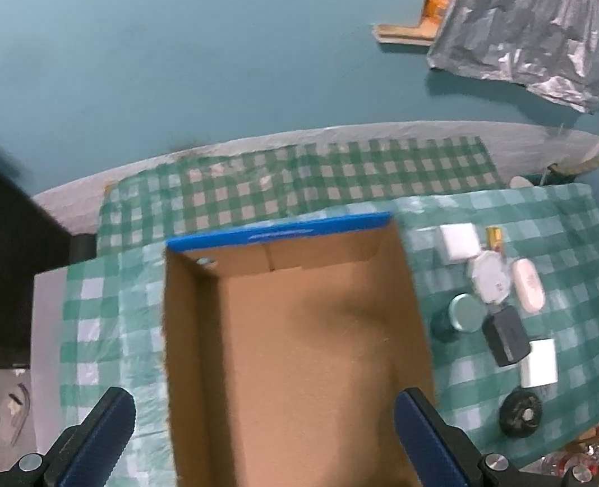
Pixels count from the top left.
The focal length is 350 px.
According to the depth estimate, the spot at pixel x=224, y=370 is three hundred fifty-nine millimetres from the camera.
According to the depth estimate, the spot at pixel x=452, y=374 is three hundred fifty-nine millimetres from the camera.
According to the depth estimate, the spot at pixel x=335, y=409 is three hundred forty-two millimetres from the camera.
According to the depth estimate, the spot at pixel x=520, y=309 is three hundred ninety-three millimetres from the camera.
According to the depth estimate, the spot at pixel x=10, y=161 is six hundred seventy-one millimetres from the camera.
